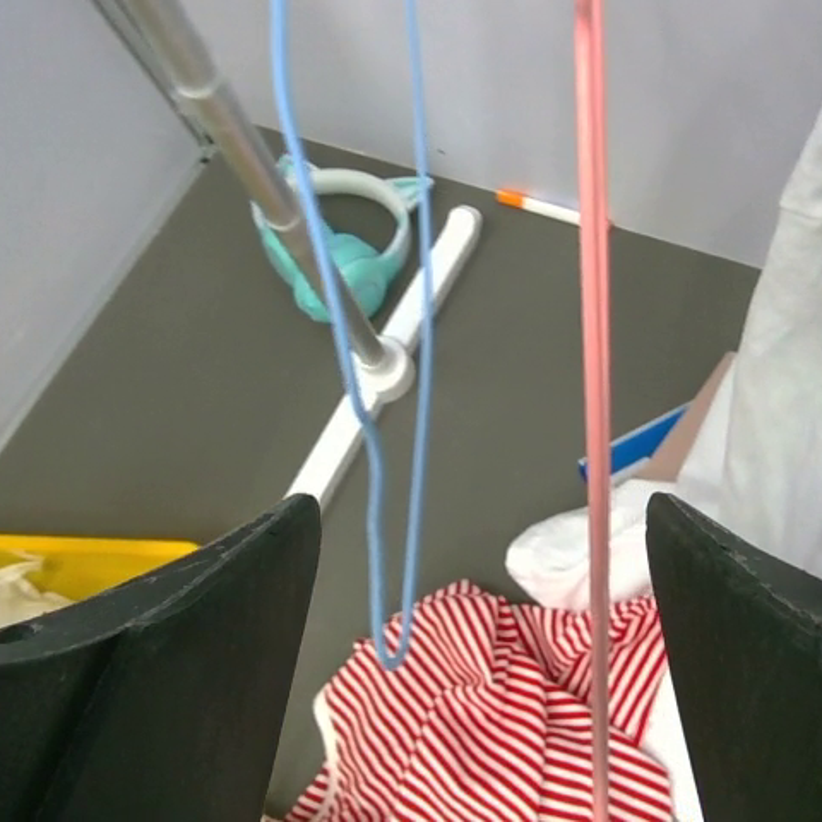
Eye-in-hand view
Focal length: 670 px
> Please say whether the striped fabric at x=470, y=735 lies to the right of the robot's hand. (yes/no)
No
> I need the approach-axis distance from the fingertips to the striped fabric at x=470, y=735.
Approx. 4.5 centimeters
